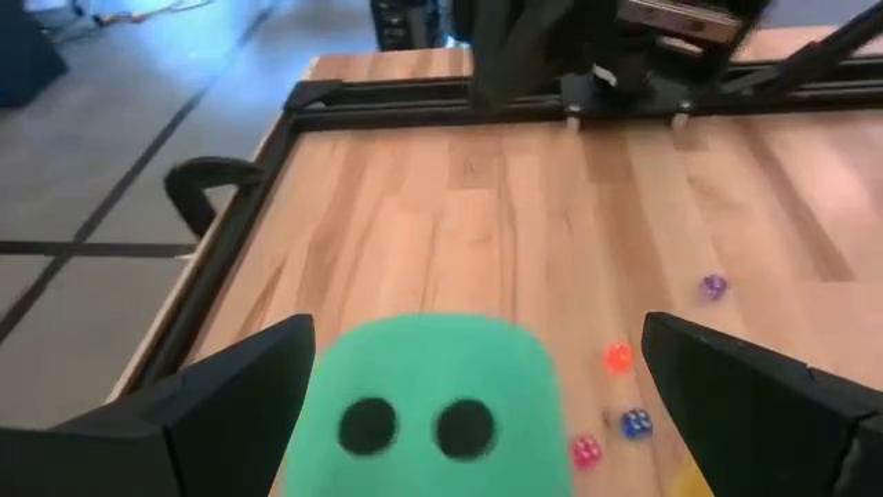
<question>How far is the pink die at (584, 446) displaced vertically from the end effector's aim, in the end effector frame?
Options: up 143 millimetres | down 143 millimetres</question>
<answer>down 143 millimetres</answer>
<question>how far sideways is the tiny purple die at (715, 283) from the tool tip
Options: right 184 millimetres | left 184 millimetres</question>
<answer>right 184 millimetres</answer>
<question>Compute the distance along the gripper's forward axis from the finger tips to the tiny purple die at (715, 283).
Options: 851 millimetres | 408 millimetres | 1775 millimetres | 195 millimetres</question>
<answer>195 millimetres</answer>
